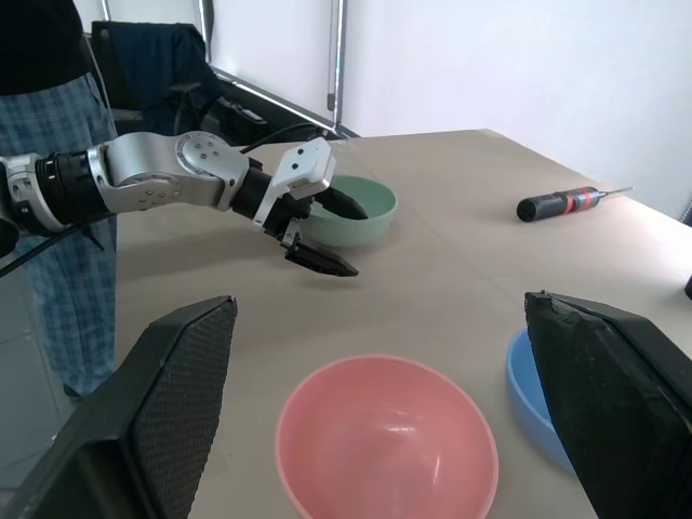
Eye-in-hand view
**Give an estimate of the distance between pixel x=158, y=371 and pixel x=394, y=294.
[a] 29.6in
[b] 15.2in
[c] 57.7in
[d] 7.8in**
b

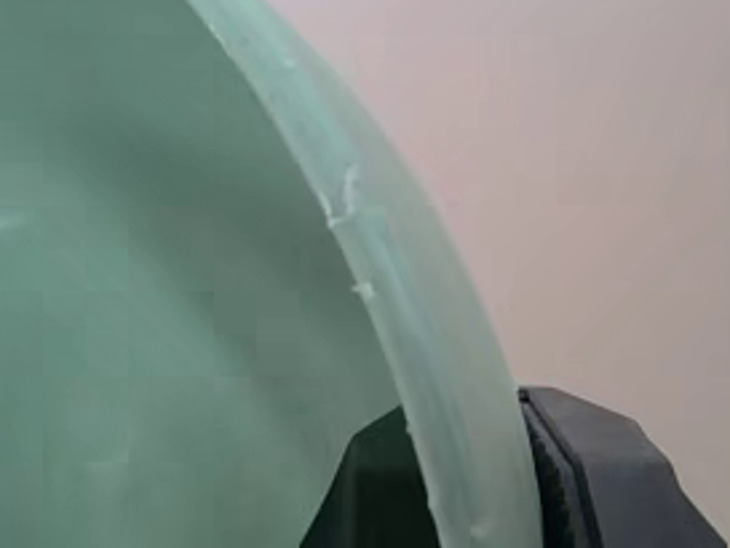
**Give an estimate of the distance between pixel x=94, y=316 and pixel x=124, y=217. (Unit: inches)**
0.5in

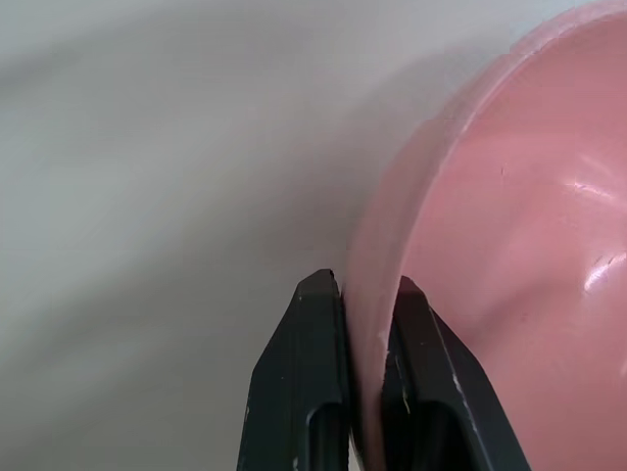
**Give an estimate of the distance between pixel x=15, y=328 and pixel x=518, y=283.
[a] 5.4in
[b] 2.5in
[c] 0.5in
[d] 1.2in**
a

